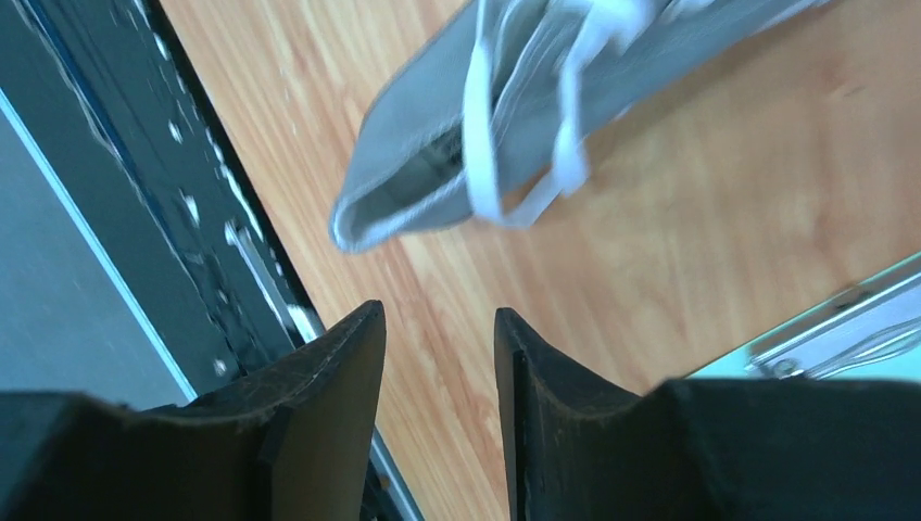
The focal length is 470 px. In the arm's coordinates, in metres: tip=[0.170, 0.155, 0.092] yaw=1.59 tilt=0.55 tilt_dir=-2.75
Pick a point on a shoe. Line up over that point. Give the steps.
Shoe: pixel (434, 174)
Spot straight below the gripper: (484, 231)
Error right in the image ≈ -0.008 m
Error up in the image ≈ 0.038 m
Image right, in the arm's axes = (cos(yaw), sin(yaw)) = (cos(1.59), sin(1.59)) = (-0.019, 1.000)
Image up, in the arm's axes = (-sin(yaw), cos(yaw)) = (-1.000, -0.019)
Move = error right × image right + error up × image up = -0.008 × (-0.019, 1.000) + 0.038 × (-1.000, -0.019) = (-0.038, -0.009) m
Target = tip + move = (0.170, 0.155) + (-0.038, -0.009) = (0.132, 0.146) m
Distance to move = √((-0.038)² + (-0.009)²) = 0.039 m
Already lined up (within 0.02 m)? 0.039 ≥ 0.02, so no
